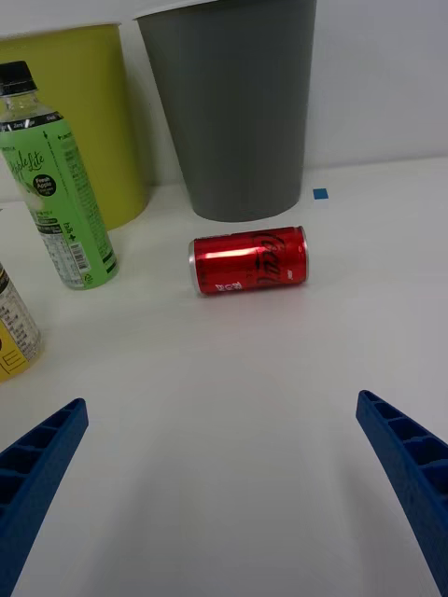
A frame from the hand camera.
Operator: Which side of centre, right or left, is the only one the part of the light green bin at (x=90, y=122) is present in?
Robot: left
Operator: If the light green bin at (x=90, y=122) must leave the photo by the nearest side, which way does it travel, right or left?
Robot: left
